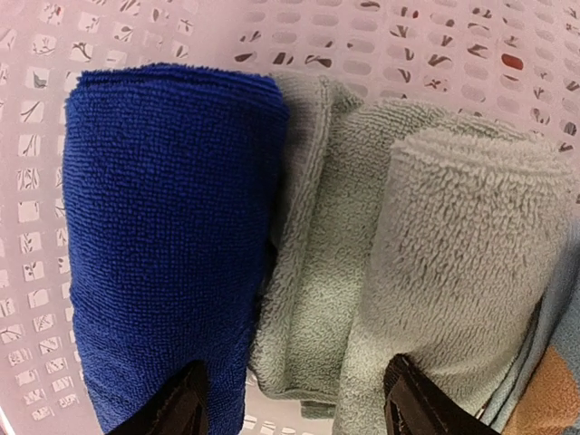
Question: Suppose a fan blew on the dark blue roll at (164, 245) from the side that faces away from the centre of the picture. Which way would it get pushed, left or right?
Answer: right

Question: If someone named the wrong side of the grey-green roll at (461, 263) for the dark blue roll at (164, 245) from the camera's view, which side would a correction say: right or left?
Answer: left

